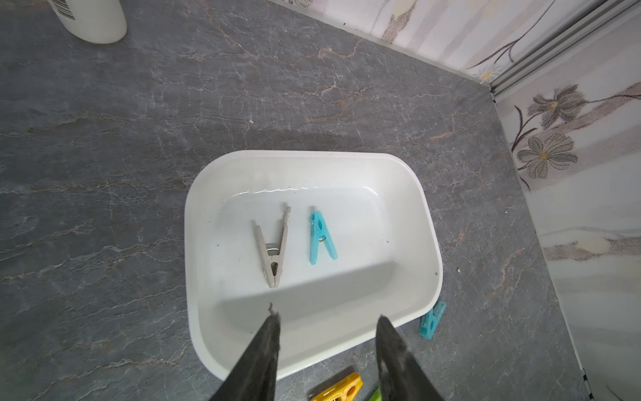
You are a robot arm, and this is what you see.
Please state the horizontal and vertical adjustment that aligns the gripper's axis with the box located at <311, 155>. Go 13 mm left and 26 mm up.
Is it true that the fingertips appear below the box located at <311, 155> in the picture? Yes.
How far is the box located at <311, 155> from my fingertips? Around 148 mm, I'd say.
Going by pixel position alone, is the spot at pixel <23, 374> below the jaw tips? Yes.
